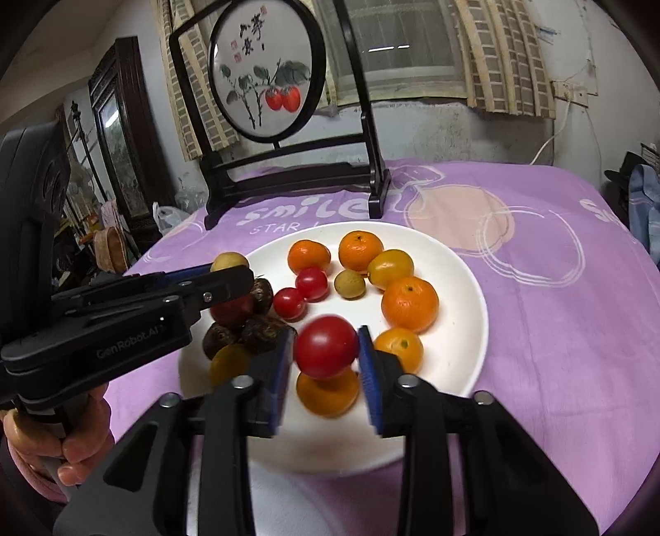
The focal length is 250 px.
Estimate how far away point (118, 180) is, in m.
1.232
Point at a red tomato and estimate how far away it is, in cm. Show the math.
Pixel: (326, 346)
Edges: (298, 367), (352, 327)
Size in the image = sqrt((352 - 298)**2 + (367 - 327)**2) = 67 px
Actual size ~ 3.0 cm
Distance = focal length * actual size / size in the image = 250 * 3.0 / 67 = 11.2 cm
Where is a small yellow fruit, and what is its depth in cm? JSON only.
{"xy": [227, 259], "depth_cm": 15.2}
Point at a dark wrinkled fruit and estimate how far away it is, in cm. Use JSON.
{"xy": [218, 337], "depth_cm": 19.2}
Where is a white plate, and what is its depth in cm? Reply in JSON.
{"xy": [310, 443], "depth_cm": 13.3}
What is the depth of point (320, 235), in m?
0.292
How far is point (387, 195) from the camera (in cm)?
39.4
